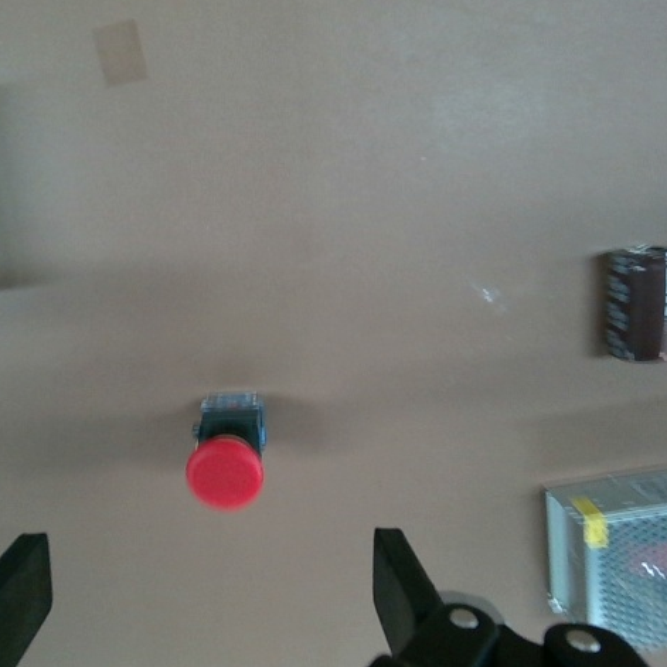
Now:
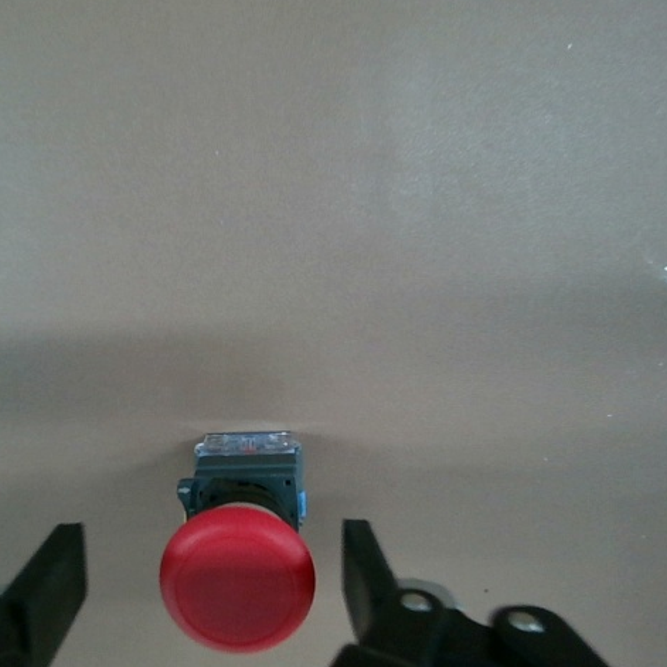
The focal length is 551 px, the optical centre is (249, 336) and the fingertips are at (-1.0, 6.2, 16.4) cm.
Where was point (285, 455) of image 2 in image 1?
[253, 410]
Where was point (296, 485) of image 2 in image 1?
[259, 427]
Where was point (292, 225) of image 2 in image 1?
[256, 266]
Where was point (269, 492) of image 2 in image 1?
[243, 433]
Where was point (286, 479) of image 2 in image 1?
[253, 425]
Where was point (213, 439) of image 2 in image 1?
[211, 400]
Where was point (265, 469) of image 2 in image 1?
[241, 419]
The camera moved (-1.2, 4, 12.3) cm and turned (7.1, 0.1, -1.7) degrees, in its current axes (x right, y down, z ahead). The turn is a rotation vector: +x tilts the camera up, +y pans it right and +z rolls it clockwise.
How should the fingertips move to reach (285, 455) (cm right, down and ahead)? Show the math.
Same point in image 1: (253, 410)
Lens distortion: small
With the camera's turn undone = (253, 410) rotated by (-7.1, -0.1, 1.7) degrees = (249, 481)
Shift in x = 249 − 285 = -36 px
Pixels from centre = 249 − 249 = 0 px
Depth = (focal length × move right − pixels from centre × move ahead) ÷ shift = (551 × (-1.2) − 0 × 12.3) ÷ (-36) = (-661.2 − 0) ÷ (-36) = -661.2 ÷ (-36) = 18.4 cm
Right of the camera = (x − centre x) × depth ÷ focal length = (285 − 249) × 18.4 ÷ 551 = 1.2 cm
Down from the camera = (y − centre y) × depth ÷ focal length = (455 − 336) × 18.4 ÷ 551 = 4.0 cm
Offset = (right, down, depth) − fingertips = (1.2, 4.0, 18.4) − (-1.0, 6.2, 16.4) = (2.2, -2.2, 2.0) cm
Between the fingers? no
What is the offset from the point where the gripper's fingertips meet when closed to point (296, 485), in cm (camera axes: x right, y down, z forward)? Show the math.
Same point in image 1: (259, 427)
Lens distortion: small
With the camera's turn undone = (259, 427) rotated by (-7.1, -0.1, 1.7) degrees = (254, 499)
Shift in x = 254 − 296 = -42 px
Pixels from centre = 254 − 249 = 5 px
Depth = (focal length × move right − pixels from centre × move ahead) ÷ shift = (551 × (-1.2) − 5 × 12.3) ÷ (-42) = (-661.2 − 61.5) ÷ (-42) = -722.7 ÷ (-42) = 17.2 cm
Right of the camera = (x − centre x) × depth ÷ focal length = (296 − 249) × 17.2 ÷ 551 = 1.5 cm
Down from the camera = (y − centre y) × depth ÷ focal length = (485 − 336) × 17.2 ÷ 551 = 4.7 cm
Offset = (right, down, depth) − fingertips = (1.5, 4.7, 17.2) − (-1.0, 6.2, 16.4) = (2.5, -1.5, 0.8) cm
Between the fingers? maybe
